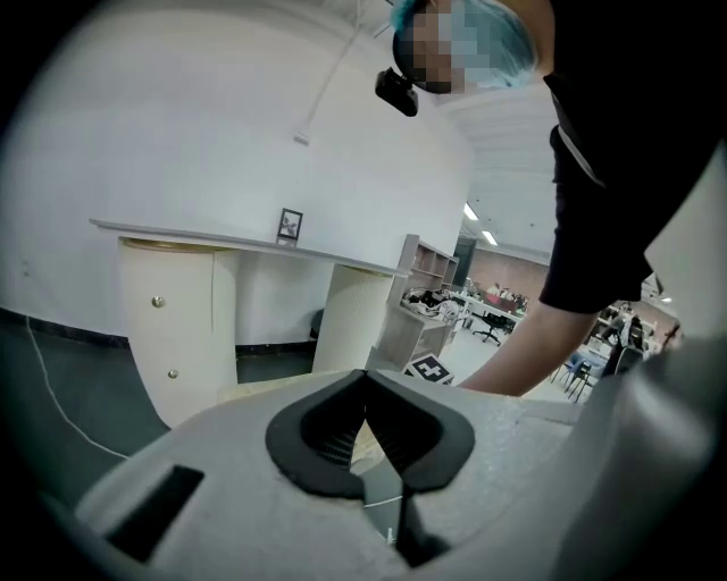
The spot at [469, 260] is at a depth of 84.4 inches.
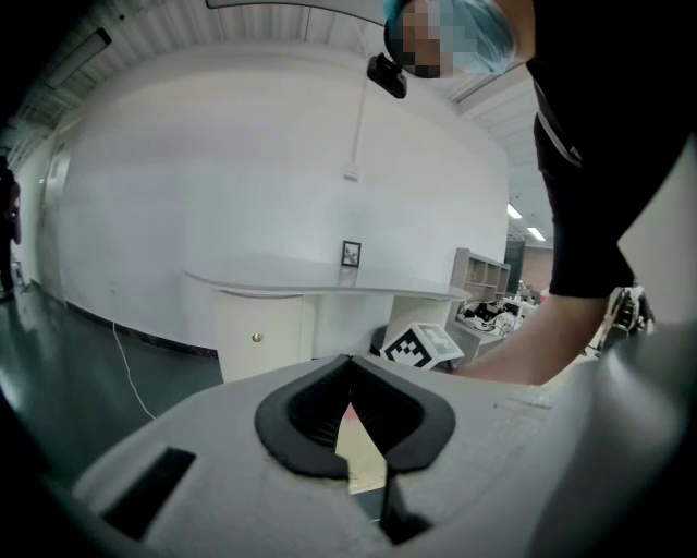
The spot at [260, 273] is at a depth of 18.1 inches.
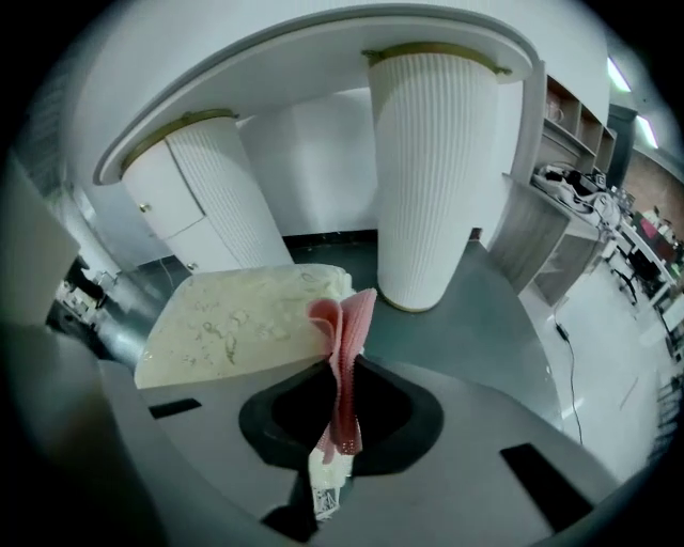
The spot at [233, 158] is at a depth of 13.3 inches.
